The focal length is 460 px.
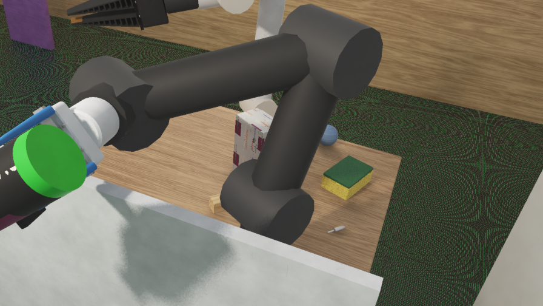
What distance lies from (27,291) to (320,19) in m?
0.65

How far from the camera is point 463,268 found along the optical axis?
1980 mm

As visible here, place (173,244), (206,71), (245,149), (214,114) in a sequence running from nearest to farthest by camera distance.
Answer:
(173,244) → (206,71) → (245,149) → (214,114)

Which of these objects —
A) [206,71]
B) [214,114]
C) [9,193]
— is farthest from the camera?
[214,114]

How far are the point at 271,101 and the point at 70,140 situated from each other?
0.77 meters

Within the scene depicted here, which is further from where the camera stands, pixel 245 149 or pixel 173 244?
pixel 245 149

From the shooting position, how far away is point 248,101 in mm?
1185

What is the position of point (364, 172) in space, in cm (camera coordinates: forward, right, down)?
(109.6, 22.0, 4.5)

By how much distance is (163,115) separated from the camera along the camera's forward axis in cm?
66.3

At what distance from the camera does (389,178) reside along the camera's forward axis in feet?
3.79

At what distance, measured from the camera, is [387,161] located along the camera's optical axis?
1220mm

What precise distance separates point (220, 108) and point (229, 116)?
0.179 feet

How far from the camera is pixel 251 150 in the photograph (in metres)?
0.99

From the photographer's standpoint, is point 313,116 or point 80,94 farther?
point 313,116

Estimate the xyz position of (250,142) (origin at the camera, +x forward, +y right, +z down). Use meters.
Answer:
(0.988, -0.044, -0.021)

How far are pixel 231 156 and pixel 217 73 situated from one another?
1.787ft

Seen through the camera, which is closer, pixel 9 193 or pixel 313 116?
pixel 9 193

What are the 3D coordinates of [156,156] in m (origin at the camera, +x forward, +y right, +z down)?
(1.135, -0.281, 0.010)

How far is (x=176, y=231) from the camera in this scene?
0.56 meters

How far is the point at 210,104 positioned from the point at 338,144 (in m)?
0.66

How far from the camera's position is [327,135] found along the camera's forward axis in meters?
1.22

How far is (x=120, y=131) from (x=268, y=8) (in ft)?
1.81

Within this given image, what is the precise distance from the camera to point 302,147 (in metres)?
0.68
